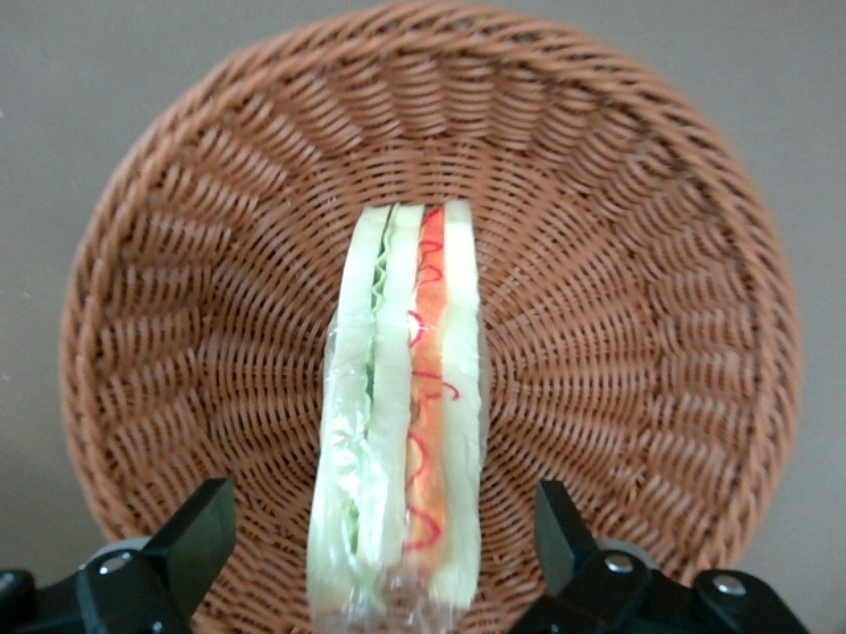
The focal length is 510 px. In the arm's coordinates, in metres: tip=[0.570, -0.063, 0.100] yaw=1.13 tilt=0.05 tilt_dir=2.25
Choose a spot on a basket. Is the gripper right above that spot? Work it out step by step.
Basket: at (635, 238)
Spot straight below the gripper: (388, 487)
Error right in the image ≈ 0.109 m
Error up in the image ≈ 0.081 m
Image right, in the arm's axes = (cos(yaw), sin(yaw)) = (cos(1.13), sin(1.13)) = (0.427, 0.904)
Image up, in the arm's axes = (-sin(yaw), cos(yaw)) = (-0.904, 0.427)
Move = error right × image right + error up × image up = 0.109 × (0.427, 0.904) + 0.081 × (-0.904, 0.427) = (-0.027, 0.133) m
New position = tip + move = (0.570, -0.063) + (-0.027, 0.133) = (0.543, 0.070) m
Length of the move = √((-0.027)² + 0.133²) = 0.136 m
Lined up (within 0.02 m)? 0.136 ≥ 0.02, so no
